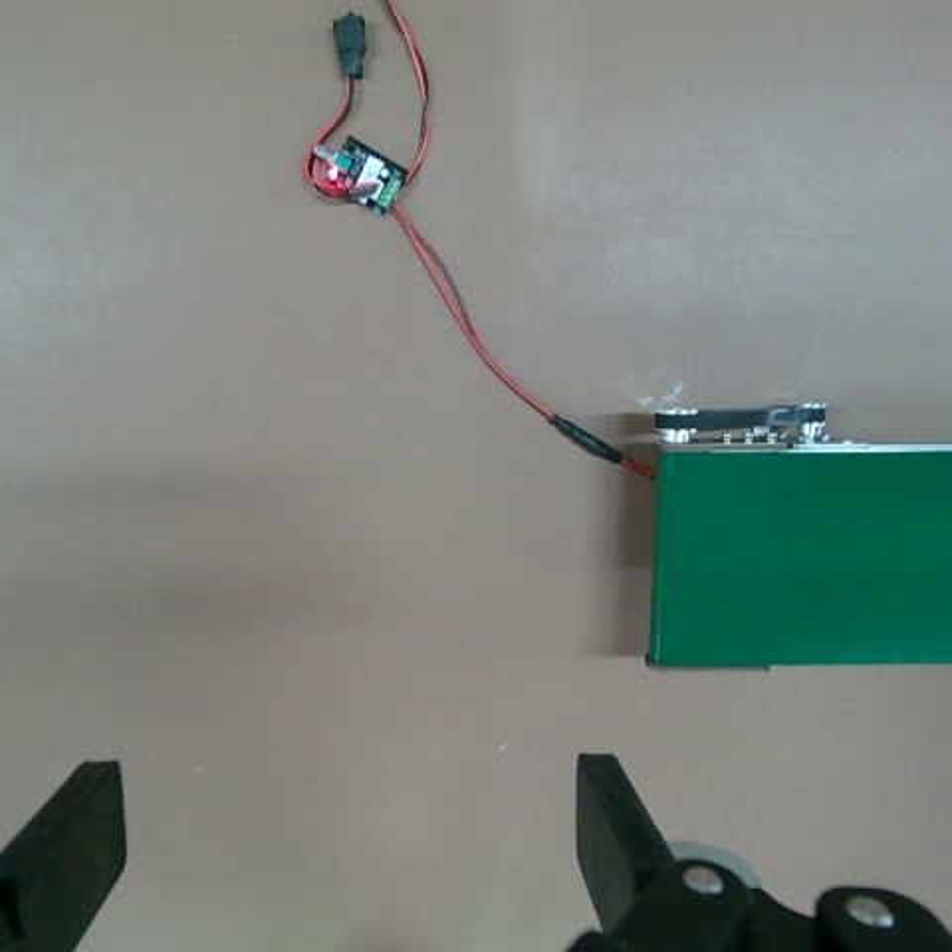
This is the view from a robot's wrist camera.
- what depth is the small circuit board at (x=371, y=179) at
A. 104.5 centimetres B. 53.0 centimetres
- B
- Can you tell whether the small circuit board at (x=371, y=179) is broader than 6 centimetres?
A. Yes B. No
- B
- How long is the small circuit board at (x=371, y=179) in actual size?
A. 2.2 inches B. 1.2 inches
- A
